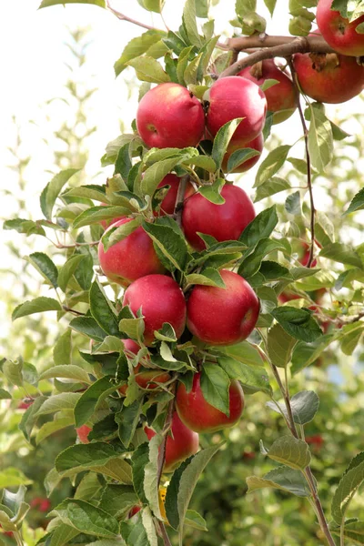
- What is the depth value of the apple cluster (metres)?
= 1.032
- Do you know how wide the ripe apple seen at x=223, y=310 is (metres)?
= 0.074
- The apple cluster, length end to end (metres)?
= 0.412
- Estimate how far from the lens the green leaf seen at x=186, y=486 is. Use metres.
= 0.996
